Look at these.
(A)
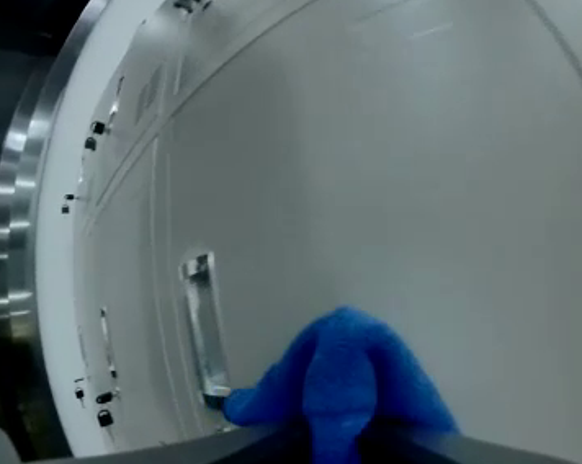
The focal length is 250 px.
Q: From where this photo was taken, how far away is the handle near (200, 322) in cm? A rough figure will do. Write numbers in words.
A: sixteen centimetres
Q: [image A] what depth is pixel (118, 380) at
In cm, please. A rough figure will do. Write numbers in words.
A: twenty-nine centimetres
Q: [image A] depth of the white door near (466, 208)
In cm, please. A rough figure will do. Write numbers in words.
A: eight centimetres
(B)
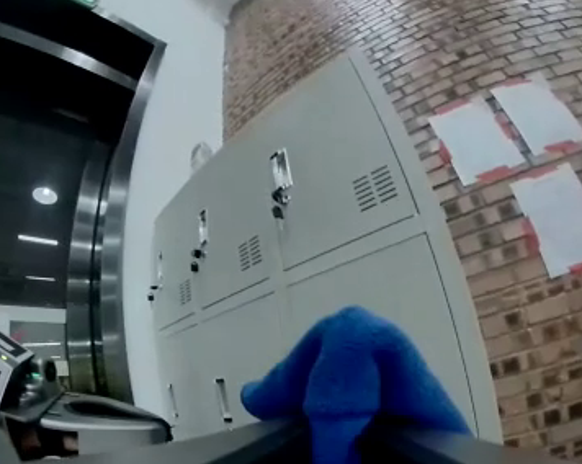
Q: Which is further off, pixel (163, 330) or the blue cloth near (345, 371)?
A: pixel (163, 330)
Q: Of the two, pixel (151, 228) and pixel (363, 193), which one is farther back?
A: pixel (151, 228)
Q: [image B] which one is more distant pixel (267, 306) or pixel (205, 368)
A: pixel (205, 368)
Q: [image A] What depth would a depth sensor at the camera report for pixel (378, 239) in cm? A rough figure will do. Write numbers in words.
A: ten centimetres
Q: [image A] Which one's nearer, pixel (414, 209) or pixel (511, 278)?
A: pixel (511, 278)
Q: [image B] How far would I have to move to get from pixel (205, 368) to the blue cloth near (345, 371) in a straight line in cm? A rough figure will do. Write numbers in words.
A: sixty-two centimetres
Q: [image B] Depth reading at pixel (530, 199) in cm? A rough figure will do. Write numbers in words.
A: fifty-two centimetres
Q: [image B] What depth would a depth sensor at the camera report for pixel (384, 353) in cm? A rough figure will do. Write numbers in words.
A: eight centimetres
